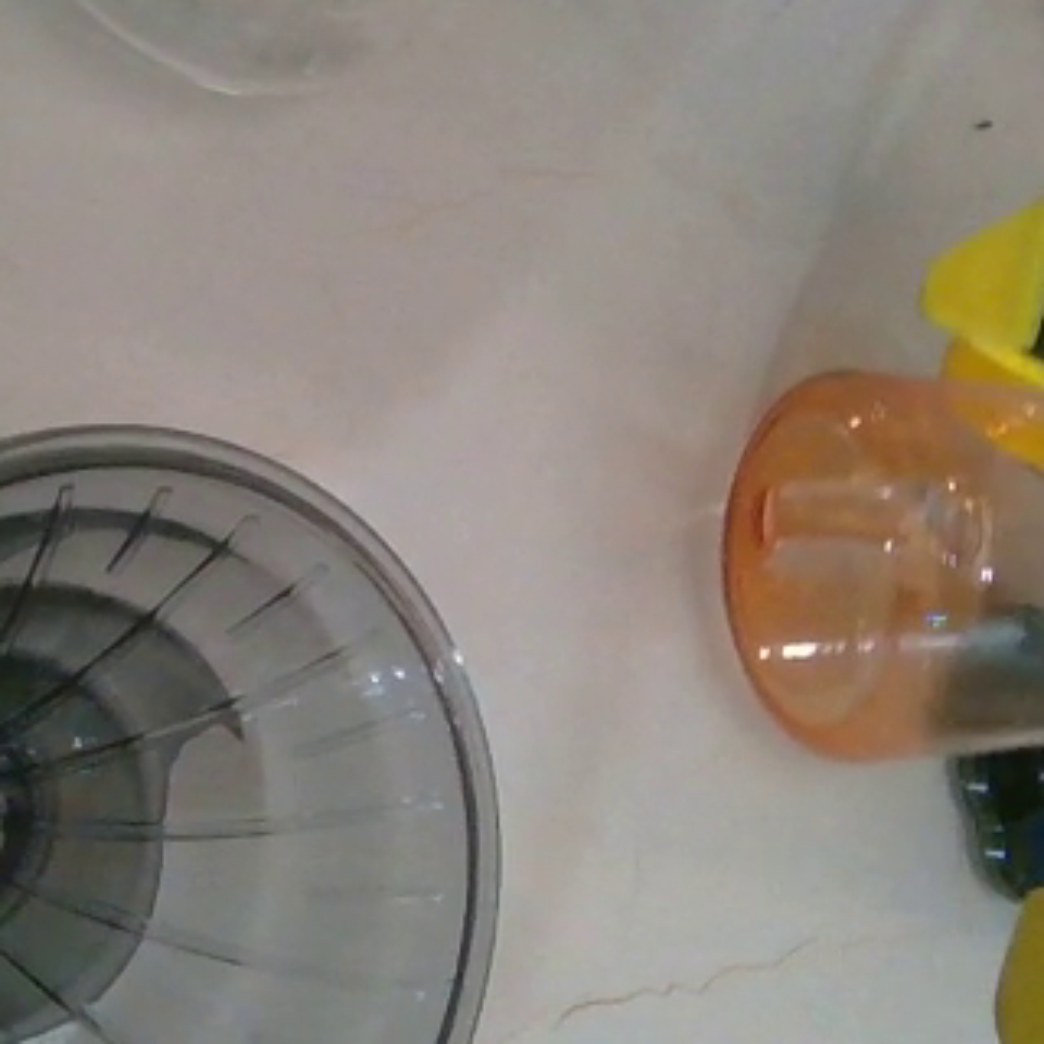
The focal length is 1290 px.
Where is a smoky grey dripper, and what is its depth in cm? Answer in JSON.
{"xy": [47, 836], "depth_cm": 20.0}
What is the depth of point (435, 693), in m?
0.17
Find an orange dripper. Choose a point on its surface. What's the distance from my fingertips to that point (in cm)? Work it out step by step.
Where the fingertips would meet: pixel (362, 952), depth ≈ 9.4 cm
Orange dripper: pixel (911, 608), depth ≈ 30.5 cm
Forward = object depth − fingertip depth = 30.5 − 9.4 = 21.1 cm
Right of the fingertips ≈ 13.5 cm
Down from the fingertips ≈ -0.3 cm
Straight-line distance = √(forward² + right² + down²) = √(21.1² + 13.5² + (-0.3)²) = 25.1 cm
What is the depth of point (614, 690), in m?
0.30
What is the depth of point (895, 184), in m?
0.39
